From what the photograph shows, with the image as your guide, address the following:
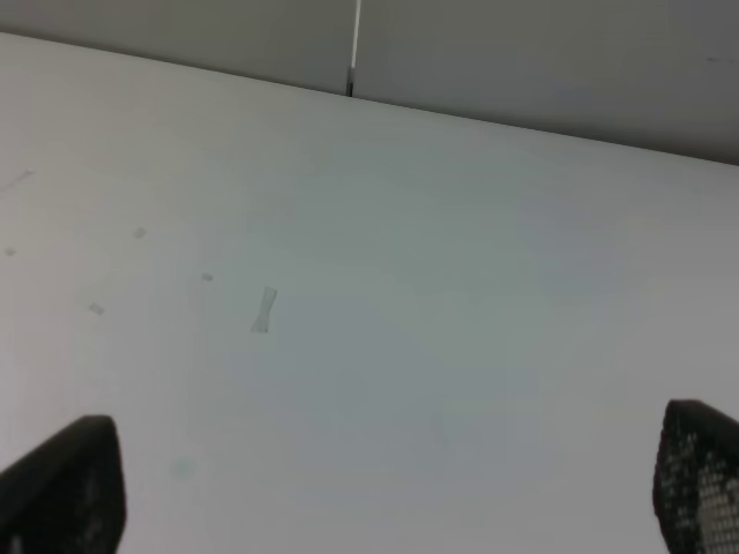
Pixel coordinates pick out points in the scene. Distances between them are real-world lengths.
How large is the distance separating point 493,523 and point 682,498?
0.813ft

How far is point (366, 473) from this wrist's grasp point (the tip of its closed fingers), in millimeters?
242

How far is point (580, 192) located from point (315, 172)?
0.213 meters

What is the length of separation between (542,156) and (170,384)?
37.1 centimetres

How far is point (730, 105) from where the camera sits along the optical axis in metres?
0.606

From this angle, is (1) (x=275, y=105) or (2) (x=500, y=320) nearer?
(2) (x=500, y=320)

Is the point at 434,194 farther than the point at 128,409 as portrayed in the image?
Yes

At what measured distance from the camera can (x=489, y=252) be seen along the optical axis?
0.493 meters

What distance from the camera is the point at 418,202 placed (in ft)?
1.721

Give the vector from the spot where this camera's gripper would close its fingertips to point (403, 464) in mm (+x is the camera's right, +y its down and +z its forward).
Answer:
(15, 63, 239)

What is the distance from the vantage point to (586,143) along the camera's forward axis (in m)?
0.608

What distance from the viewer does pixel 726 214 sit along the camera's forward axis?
0.564 m

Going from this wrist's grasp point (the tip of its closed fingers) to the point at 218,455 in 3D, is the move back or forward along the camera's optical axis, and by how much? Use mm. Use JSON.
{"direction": "forward", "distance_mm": 230}

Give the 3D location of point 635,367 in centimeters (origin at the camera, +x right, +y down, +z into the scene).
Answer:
(16.7, 5.3, 43.3)

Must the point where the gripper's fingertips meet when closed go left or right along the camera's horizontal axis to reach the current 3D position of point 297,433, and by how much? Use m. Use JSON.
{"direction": "left", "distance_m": 0.040}

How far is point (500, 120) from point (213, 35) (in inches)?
10.47

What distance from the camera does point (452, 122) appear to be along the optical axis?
606 mm

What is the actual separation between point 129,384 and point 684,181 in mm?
467

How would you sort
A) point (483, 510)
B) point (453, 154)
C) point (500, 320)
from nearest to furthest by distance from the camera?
point (483, 510)
point (500, 320)
point (453, 154)

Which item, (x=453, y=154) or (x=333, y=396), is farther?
(x=453, y=154)

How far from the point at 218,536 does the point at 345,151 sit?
0.323 metres

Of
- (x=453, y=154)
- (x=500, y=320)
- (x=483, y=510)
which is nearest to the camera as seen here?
(x=483, y=510)

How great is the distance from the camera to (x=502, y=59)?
1.948 feet

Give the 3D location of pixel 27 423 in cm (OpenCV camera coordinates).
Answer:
(-16.5, 6.9, 34.3)

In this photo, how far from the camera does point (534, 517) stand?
35.2 centimetres

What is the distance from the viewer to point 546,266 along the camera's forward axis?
49.3 cm

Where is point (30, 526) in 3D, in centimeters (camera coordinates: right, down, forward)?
(-4.2, 3.0, 8.8)
